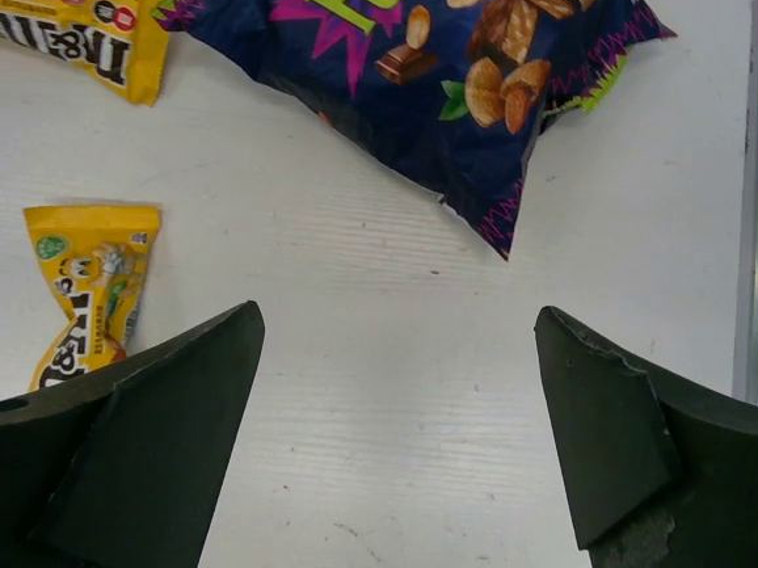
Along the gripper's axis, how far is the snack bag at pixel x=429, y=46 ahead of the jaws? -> 0.154 meters.
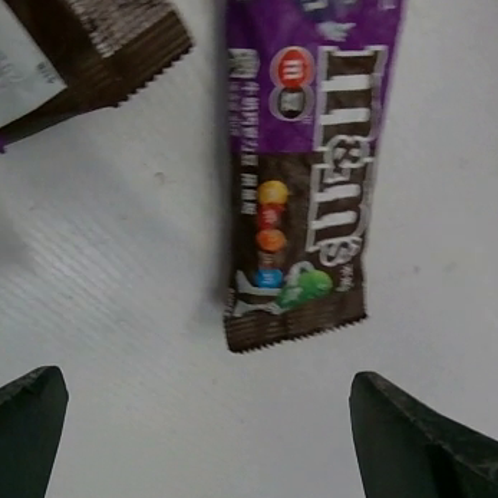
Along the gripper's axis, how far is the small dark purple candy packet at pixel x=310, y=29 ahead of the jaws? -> 0.080 meters.
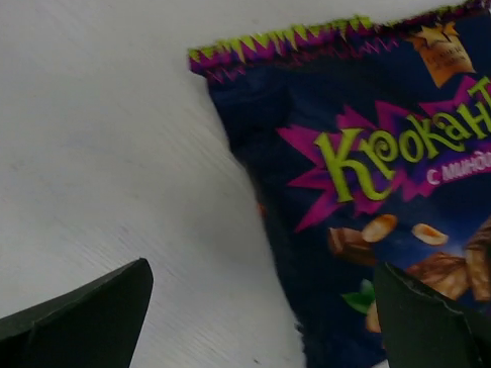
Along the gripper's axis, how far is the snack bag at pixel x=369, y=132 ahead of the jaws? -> 0.086 meters.
